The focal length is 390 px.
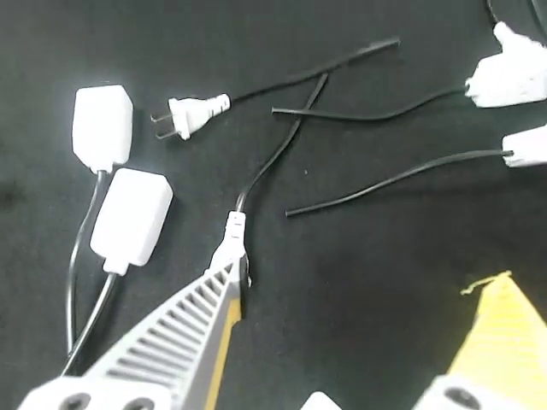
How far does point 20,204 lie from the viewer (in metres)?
0.24

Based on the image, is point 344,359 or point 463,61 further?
point 463,61

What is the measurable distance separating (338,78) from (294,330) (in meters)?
0.18

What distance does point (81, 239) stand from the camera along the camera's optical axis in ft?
0.75

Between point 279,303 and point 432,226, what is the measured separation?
105 mm

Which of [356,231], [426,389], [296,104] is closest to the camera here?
[426,389]

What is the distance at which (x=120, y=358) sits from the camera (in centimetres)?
8.3

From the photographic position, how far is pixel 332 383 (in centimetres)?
19.7

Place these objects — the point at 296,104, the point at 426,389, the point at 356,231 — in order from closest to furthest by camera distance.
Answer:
1. the point at 426,389
2. the point at 356,231
3. the point at 296,104

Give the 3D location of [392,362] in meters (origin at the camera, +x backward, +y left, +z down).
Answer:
(-0.202, -0.066, 0.084)

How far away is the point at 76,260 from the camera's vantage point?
223 mm

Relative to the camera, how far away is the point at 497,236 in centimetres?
23.4

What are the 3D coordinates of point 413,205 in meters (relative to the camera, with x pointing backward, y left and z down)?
(-0.242, -0.092, 0.003)

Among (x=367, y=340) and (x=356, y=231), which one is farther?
(x=356, y=231)

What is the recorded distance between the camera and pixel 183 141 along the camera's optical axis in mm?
260

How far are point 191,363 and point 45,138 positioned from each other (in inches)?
9.07

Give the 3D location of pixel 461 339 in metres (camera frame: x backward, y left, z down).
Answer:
(-0.207, -0.105, 0.074)

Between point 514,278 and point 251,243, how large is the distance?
0.15 meters

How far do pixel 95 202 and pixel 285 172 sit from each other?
119mm

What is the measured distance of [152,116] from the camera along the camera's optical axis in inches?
10.12

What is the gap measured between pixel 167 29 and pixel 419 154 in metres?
0.21

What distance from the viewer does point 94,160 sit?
0.24 meters

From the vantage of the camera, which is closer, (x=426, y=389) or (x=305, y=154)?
(x=426, y=389)
